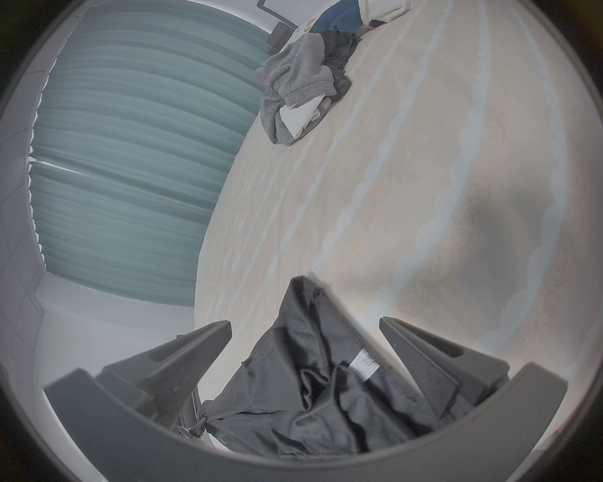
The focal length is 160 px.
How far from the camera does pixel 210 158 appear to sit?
3.976 ft

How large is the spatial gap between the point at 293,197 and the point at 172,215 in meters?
1.681

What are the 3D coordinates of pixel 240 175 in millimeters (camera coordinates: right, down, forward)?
(-261, -284, 648)

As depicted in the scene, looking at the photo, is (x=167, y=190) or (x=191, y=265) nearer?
(x=167, y=190)

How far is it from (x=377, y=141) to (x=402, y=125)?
1.23 inches

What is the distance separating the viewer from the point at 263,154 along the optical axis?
44.8cm

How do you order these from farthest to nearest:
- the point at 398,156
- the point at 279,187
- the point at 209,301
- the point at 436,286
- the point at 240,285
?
the point at 209,301 → the point at 240,285 → the point at 279,187 → the point at 398,156 → the point at 436,286

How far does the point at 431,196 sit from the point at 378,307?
94 millimetres

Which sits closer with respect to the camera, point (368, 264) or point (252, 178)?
point (368, 264)

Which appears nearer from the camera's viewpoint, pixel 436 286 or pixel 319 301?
pixel 436 286

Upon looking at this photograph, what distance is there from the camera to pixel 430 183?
0.101m

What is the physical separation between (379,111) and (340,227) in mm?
150

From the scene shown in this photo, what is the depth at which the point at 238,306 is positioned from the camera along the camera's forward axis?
1.081 ft

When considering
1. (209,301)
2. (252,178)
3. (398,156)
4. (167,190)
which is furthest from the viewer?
(167,190)

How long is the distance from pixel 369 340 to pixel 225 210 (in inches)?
30.66

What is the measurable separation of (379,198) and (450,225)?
0.064 metres

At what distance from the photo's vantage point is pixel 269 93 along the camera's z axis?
27.7cm

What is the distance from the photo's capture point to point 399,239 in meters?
0.115

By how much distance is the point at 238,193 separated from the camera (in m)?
0.568

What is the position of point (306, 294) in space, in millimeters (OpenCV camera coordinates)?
(5, 57, 167)

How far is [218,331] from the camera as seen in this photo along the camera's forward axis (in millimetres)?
74

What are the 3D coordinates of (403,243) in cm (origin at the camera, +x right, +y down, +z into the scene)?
(7.8, 0.1, 11.2)

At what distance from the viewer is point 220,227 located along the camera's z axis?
27.63 inches
